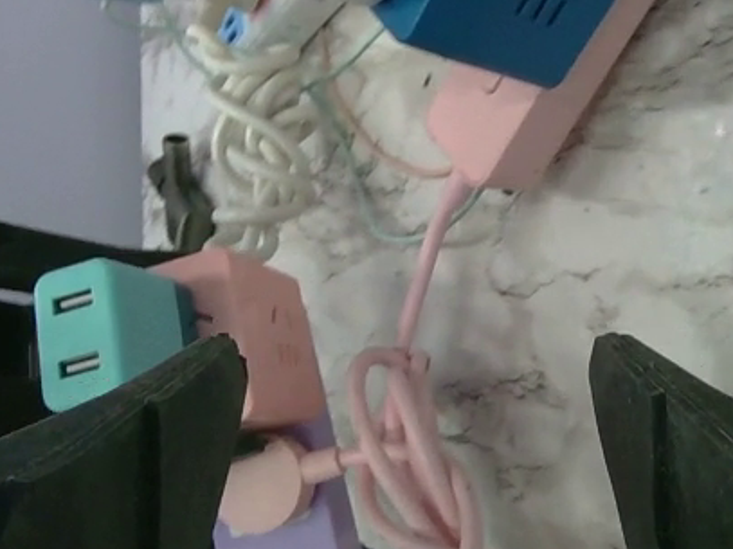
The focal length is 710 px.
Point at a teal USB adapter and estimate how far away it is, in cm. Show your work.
Position in the image: (114, 319)
Endpoints: (39, 346), (191, 301)
Size in pixels = √((191 − 39)² + (346 − 301)²) = 159 px
Real size ≈ 4.5 cm
Distance from the camera = focal length × real size ÷ size in pixels = 710 × 4.5 ÷ 159 = 20.1 cm
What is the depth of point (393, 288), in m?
0.356
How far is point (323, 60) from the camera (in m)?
0.403
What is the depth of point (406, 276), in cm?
34.7
